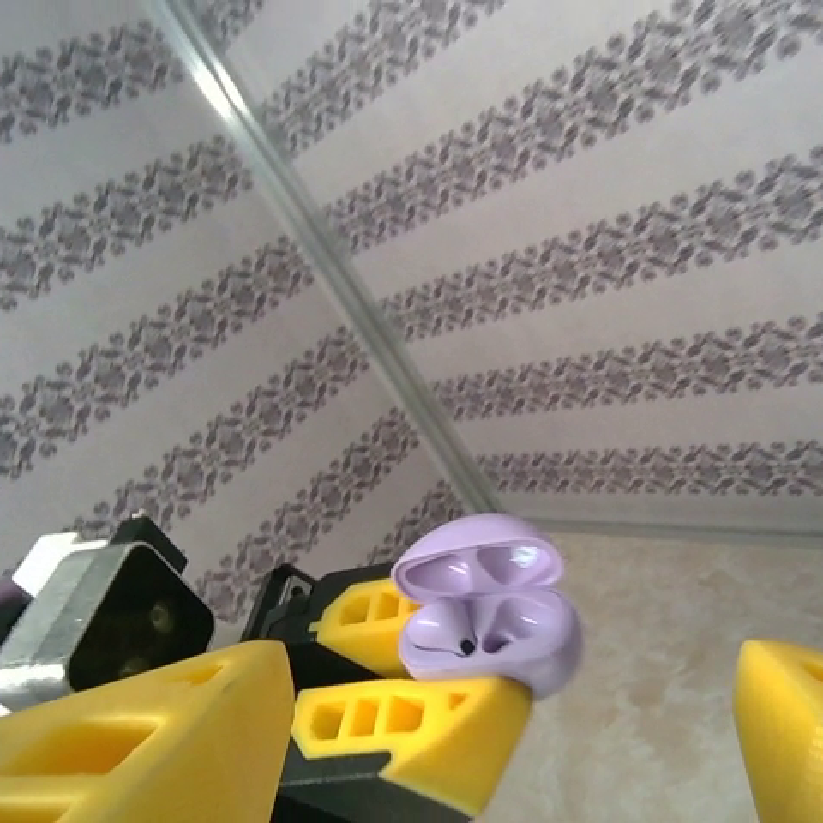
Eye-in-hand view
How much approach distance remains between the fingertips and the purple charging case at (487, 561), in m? 0.079 metres.
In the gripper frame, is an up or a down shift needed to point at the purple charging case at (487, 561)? Down.
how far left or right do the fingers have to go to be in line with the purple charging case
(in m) Left 0.006 metres.
